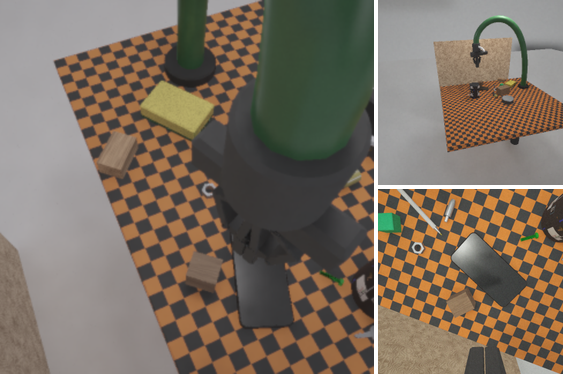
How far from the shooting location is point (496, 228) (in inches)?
11.22

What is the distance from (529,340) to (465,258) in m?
0.206

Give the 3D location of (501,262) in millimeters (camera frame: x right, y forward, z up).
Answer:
(56, 285, 35)

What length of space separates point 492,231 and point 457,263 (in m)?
0.086

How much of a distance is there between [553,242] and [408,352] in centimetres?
64.2

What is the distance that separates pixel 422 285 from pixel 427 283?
0.039 feet

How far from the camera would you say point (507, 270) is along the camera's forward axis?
287 mm

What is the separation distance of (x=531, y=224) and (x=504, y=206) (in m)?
0.057

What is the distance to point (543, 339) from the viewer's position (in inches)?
12.19

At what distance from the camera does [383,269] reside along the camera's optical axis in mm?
316

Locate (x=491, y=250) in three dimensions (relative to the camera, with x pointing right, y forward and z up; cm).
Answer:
(3.8, 28.4, 5.6)

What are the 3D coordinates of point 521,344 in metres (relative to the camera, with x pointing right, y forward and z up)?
(0.104, 0.315, -0.128)

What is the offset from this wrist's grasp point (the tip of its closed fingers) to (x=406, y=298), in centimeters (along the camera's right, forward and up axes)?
(-13.7, 19.1, 2.9)

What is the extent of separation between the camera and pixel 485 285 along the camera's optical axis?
11.59 inches

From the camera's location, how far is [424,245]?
301 mm

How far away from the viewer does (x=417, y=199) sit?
11.40 inches

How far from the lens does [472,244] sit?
0.285 m

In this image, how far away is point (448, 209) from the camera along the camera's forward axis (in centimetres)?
27.7

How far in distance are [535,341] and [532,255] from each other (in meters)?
0.172
